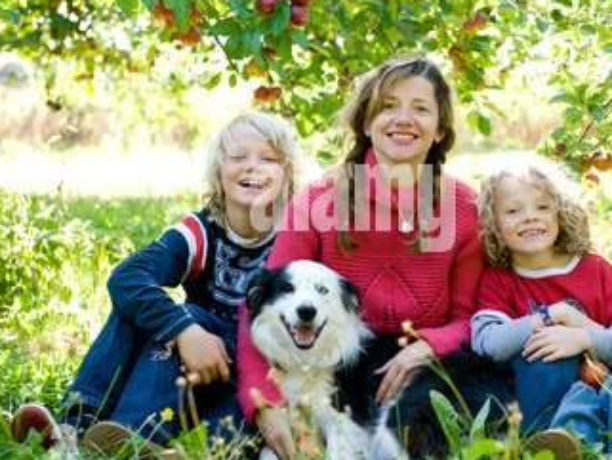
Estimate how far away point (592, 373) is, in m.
2.55
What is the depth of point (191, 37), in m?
3.12
